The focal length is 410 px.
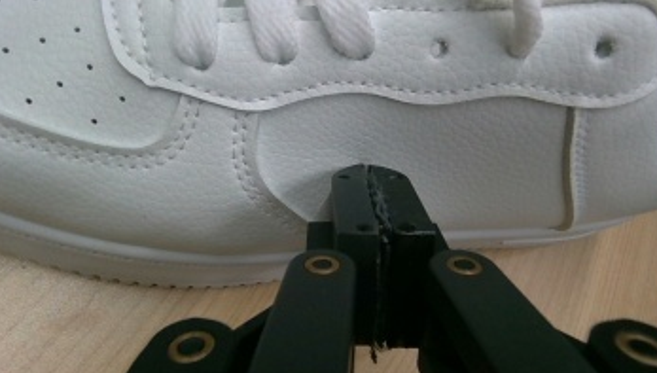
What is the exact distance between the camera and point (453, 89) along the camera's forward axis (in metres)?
0.10

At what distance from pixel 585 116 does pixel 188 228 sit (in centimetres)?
11.0

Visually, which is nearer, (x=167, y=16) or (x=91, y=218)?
(x=167, y=16)

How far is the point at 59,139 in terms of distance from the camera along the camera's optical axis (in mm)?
101

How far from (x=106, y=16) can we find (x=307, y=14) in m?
0.05

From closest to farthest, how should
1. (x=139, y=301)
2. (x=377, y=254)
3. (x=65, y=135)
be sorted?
(x=377, y=254)
(x=65, y=135)
(x=139, y=301)

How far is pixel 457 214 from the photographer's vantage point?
0.13 meters

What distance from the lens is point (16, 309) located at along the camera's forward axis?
11.2 centimetres

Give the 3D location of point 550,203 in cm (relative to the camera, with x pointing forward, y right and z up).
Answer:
(13.9, 7.5, -0.6)

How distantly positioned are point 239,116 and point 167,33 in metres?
0.02

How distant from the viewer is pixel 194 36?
8.8cm

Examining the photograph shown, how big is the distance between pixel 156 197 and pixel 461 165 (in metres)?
0.08

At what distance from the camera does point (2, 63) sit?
0.09 m

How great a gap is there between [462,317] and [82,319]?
10.9cm

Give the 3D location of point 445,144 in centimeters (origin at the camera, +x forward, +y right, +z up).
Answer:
(10.8, 3.1, 1.1)

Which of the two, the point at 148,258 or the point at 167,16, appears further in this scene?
the point at 148,258

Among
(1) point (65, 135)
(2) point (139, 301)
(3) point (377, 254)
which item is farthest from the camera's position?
(2) point (139, 301)

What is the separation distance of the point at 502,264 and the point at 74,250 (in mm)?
157

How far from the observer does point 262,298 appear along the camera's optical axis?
125 mm

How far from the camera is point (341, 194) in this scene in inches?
3.65

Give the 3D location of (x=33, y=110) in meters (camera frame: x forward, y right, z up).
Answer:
(0.098, -0.071, 0.018)

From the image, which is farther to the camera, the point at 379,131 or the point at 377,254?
the point at 379,131

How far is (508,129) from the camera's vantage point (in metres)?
0.11
